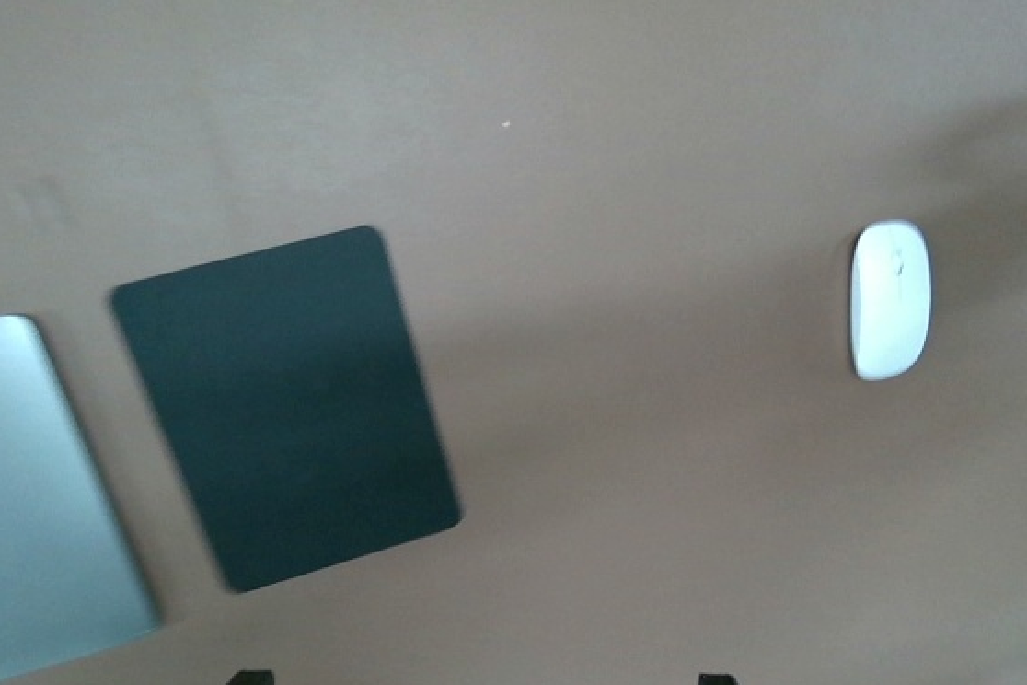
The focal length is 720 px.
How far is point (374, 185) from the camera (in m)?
0.430
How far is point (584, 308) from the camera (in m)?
0.479
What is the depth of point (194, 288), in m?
0.420
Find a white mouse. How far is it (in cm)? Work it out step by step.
Position in the image: (891, 266)
Opposite edges: (890, 221), (890, 376)
Apparent size = 376 − 221 = 155 px
Physical size ≈ 11.4 cm
Depth = focal length × physical size / apparent size = 720 × 11.4 / 155 = 53.0 cm
